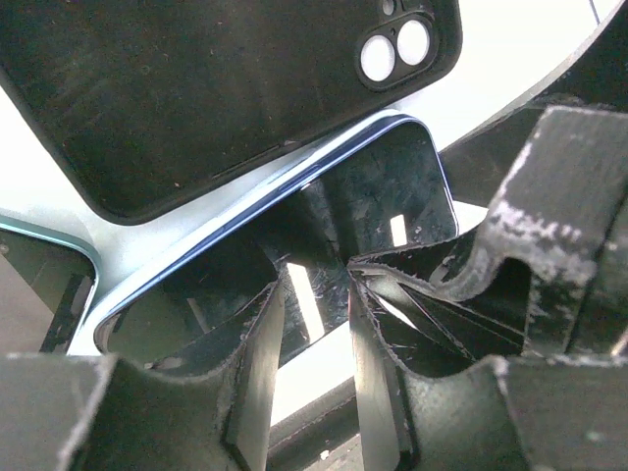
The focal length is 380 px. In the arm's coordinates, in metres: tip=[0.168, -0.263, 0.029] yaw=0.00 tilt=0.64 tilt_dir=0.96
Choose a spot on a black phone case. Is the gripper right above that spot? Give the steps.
Black phone case: pixel (155, 100)
Spot straight below the gripper: (303, 274)
Error right in the image ~ -0.047 m
Error up in the image ~ 0.069 m
Image right, in the arm's axes = (cos(yaw), sin(yaw)) = (cos(0.00), sin(0.00)) = (1.000, 0.000)
Image up, in the arm's axes = (-sin(yaw), cos(yaw)) = (0.000, 1.000)
Move = error right * image right + error up * image up = -0.047 * (1.000, 0.000) + 0.069 * (0.000, 1.000) = (-0.047, 0.069) m
Target = tip + move = (0.168, -0.263) + (-0.047, 0.069) = (0.121, -0.194) m
Distance to move = sqrt((-0.047)**2 + 0.069**2) = 0.083 m
Lined up (within 0.02 m)? 0.083 >= 0.02, so no
